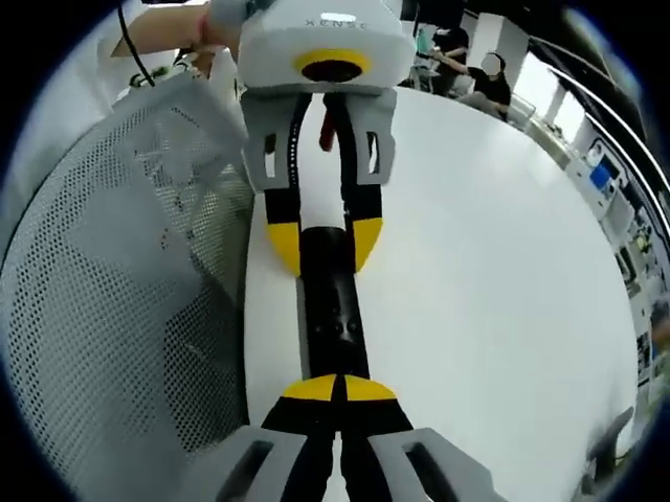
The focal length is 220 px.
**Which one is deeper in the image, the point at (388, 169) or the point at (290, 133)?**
That's the point at (388, 169).

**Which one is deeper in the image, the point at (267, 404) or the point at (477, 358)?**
That's the point at (477, 358).

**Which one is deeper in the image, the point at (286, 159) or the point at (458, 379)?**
That's the point at (458, 379).

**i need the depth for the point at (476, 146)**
The camera is 340 millimeters from the point at (476, 146).

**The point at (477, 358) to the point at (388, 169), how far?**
Approximately 159 millimeters.

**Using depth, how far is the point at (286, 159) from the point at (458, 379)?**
189 millimeters or so.

